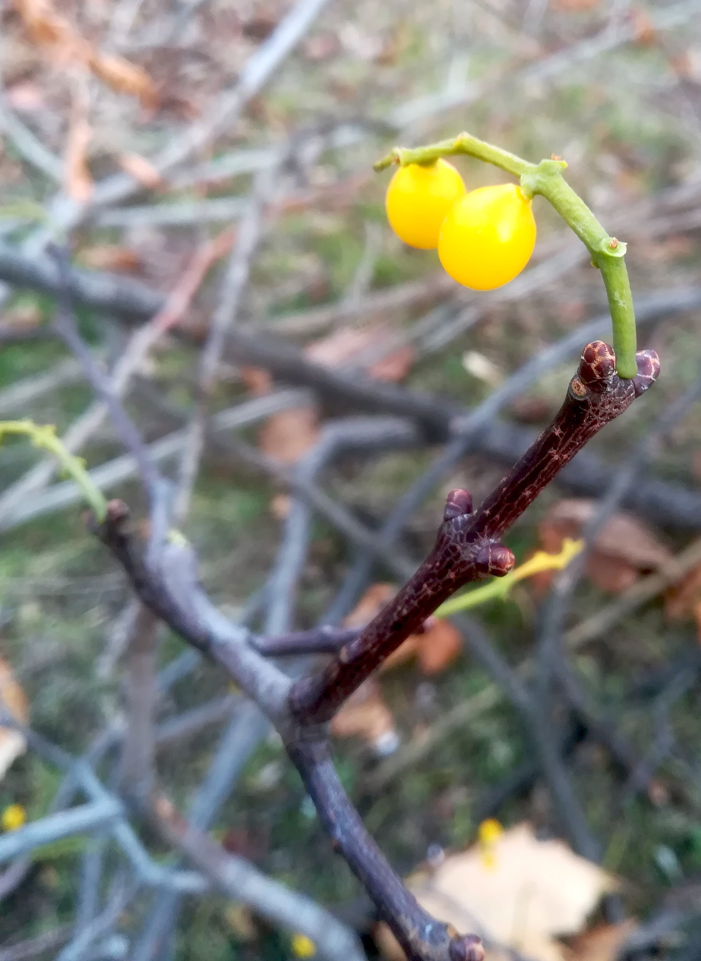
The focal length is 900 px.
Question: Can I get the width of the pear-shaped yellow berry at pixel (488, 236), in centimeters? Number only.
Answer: 0.8

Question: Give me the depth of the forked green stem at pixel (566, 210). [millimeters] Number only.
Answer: 74

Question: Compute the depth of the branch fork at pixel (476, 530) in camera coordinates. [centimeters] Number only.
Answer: 8.8

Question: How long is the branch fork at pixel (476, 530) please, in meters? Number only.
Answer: 0.049

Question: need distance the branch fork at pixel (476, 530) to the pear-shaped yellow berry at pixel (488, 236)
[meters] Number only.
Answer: 0.028

